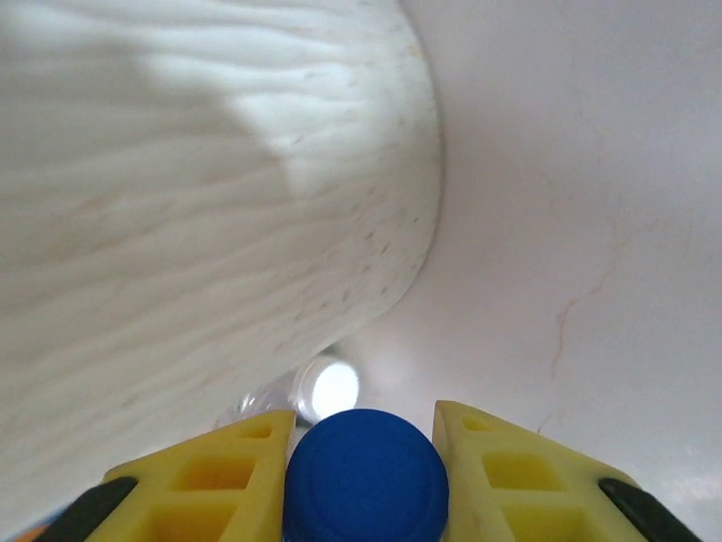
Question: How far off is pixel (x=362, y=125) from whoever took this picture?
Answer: I'd estimate 15.8 centimetres.

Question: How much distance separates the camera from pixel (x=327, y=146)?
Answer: Its depth is about 14.7 centimetres.

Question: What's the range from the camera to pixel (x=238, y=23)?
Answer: Depth: 12.8 centimetres.

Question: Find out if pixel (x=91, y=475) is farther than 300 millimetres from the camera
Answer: no

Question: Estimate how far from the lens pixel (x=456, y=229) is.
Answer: Close to 20.4 centimetres.

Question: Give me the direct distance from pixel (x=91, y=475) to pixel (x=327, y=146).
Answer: Looks like 12.7 centimetres.

